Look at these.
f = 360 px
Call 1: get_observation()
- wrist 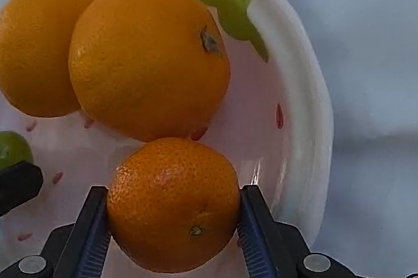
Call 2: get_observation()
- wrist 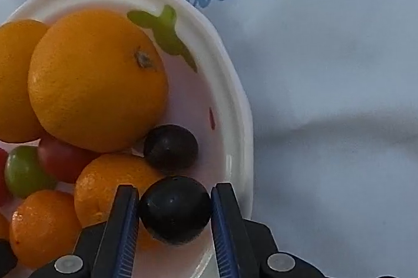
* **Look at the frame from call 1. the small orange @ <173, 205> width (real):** 1.5 in.
